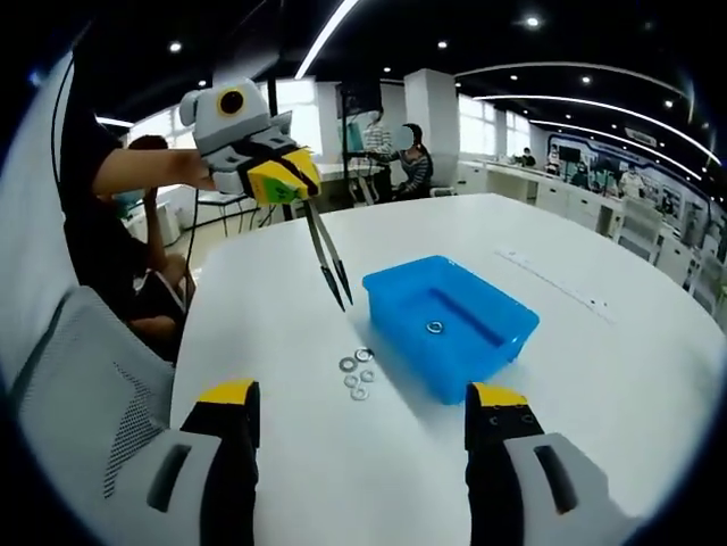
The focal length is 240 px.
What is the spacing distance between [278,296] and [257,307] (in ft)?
0.127

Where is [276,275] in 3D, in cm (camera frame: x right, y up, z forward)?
(-15.5, 0.3, 40.1)

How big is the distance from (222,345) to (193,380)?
63mm

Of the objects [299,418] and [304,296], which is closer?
[299,418]

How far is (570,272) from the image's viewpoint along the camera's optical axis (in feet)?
1.158

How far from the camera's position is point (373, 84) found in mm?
1378

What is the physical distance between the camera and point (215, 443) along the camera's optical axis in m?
0.074

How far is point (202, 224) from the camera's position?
3.524 m

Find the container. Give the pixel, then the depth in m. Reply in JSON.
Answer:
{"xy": [477, 341], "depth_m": 0.241}

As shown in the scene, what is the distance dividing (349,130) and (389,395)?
193.0 cm

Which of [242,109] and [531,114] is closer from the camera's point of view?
[242,109]

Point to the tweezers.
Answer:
(323,264)

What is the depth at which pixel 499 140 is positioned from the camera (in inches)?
174.80

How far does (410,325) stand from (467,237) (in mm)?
386

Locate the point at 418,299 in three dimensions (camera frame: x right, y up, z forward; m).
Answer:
(0.072, -0.030, 0.316)

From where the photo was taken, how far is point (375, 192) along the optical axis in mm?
2384

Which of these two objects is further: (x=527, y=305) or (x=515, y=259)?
(x=515, y=259)

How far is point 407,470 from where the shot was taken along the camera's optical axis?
13.4cm

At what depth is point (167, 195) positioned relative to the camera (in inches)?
120.18
